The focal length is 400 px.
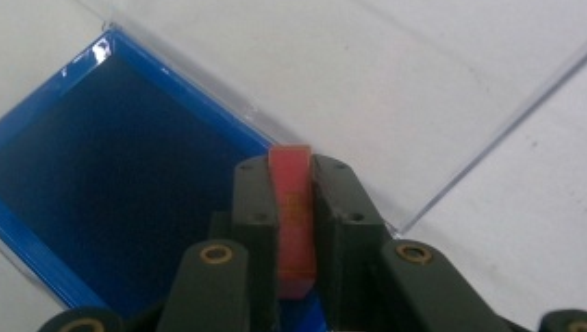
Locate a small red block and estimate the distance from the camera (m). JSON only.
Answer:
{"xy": [291, 216], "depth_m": 0.096}

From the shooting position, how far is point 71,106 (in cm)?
13.9

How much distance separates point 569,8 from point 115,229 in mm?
231

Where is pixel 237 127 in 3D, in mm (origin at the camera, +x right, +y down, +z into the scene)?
(-20, -14, 142)

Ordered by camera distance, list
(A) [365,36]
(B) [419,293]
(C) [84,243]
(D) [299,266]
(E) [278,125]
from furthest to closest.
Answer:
1. (A) [365,36]
2. (E) [278,125]
3. (C) [84,243]
4. (D) [299,266]
5. (B) [419,293]

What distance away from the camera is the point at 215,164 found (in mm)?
138

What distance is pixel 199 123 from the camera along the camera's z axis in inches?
5.64

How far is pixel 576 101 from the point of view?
18.7 cm

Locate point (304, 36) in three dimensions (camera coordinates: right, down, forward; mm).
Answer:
(5, -59, 184)

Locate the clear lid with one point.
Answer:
(343, 49)

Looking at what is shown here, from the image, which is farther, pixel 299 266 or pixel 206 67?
pixel 206 67

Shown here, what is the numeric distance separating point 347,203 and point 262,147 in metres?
0.062

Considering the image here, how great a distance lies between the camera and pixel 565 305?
15.1 centimetres

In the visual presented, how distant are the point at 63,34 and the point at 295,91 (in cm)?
10.7

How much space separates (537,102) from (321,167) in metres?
0.131

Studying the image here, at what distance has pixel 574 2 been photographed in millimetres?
212

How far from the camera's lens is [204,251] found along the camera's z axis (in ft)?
0.236

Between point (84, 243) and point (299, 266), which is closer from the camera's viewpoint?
point (299, 266)

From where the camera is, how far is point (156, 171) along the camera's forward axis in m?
0.134
